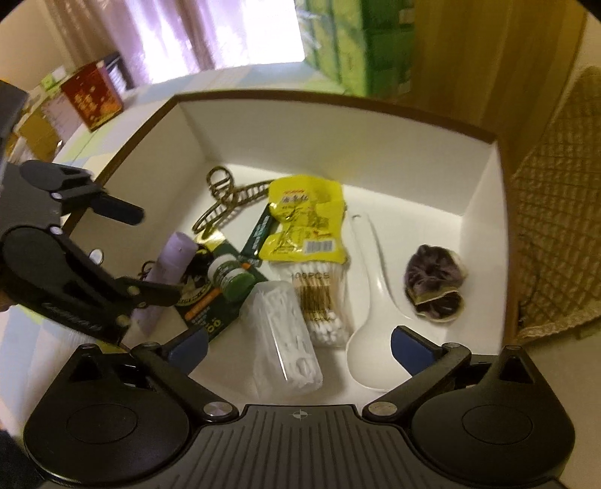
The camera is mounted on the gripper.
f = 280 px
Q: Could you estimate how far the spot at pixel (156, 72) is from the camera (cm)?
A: 126.8
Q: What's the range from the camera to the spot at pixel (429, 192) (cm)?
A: 26.3
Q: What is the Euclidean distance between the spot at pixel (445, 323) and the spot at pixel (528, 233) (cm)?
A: 49.1
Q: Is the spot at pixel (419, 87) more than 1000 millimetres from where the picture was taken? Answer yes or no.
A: no
